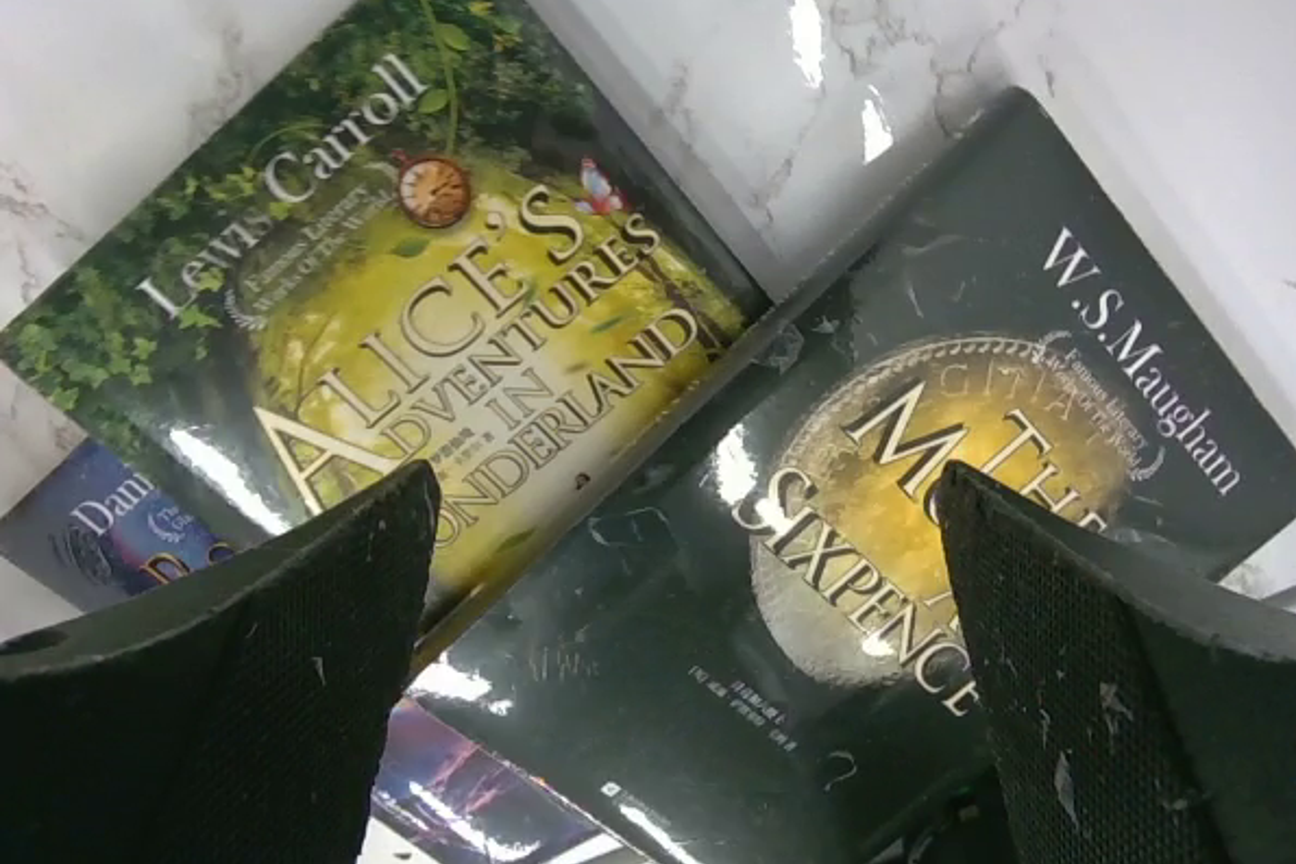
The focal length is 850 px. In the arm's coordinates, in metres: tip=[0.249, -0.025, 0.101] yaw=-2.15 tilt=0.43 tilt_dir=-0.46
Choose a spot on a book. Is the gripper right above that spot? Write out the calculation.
Book: pixel (728, 664)
Going straight down, the gripper lands at: (699, 319)
Offset right in the picture ≈ 0.009 m
Offset up in the picture ≈ -0.089 m
Picture right, in the arm's axes = (cos(yaw), sin(yaw)) = (cos(-2.15), sin(-2.15)) = (-0.547, -0.837)
Picture up, in the arm's axes = (-sin(yaw), cos(yaw)) = (0.837, -0.547)
Move = offset right * picture right + offset up * picture up = 0.009 * (-0.547, -0.837) + (-0.089) * (0.837, -0.547) = (-0.079, 0.041) m
New position = tip + move = (0.249, -0.025) + (-0.079, 0.041) = (0.170, 0.016) m
Distance to move = sqrt((-0.079)^2 + 0.041^2) = 0.089 m
Lined up (within 0.02 m)? 0.089 >= 0.02, so no
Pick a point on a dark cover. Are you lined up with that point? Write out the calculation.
Dark cover: pixel (99, 534)
Going straight down, the gripper lands at: (699, 319)
Offset right in the picture ≈ -0.180 m
Offset up in the picture ≈ -0.071 m
Picture right, in the arm's axes = (cos(yaw), sin(yaw)) = (cos(-2.15), sin(-2.15)) = (-0.547, -0.837)
Picture up, in the arm's axes = (-sin(yaw), cos(yaw)) = (0.837, -0.547)
Move = offset right * picture right + offset up * picture up = -0.180 * (-0.547, -0.837) + (-0.071) * (0.837, -0.547) = (0.039, 0.189) m
New position = tip + move = (0.249, -0.025) + (0.039, 0.189) = (0.288, 0.164) m
Distance to move = sqrt(0.039^2 + 0.189^2) = 0.193 m
Lined up (within 0.02 m)? 0.193 >= 0.02, so no
